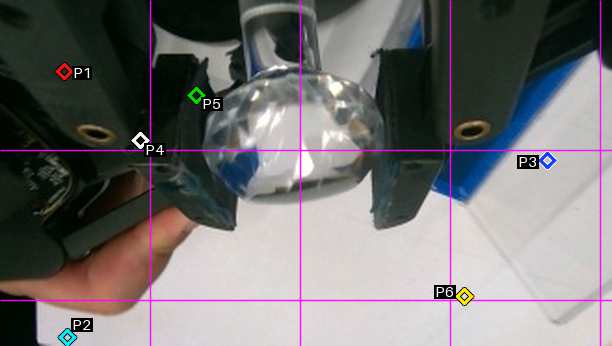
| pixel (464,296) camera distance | 32.7 cm |
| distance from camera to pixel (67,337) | 41.1 cm |
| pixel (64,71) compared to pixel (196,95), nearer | pixel (64,71) |
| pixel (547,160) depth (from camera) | 24.4 cm |
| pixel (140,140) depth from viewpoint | 8.3 cm |
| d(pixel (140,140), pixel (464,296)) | 31.4 cm |
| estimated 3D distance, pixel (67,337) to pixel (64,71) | 43.9 cm |
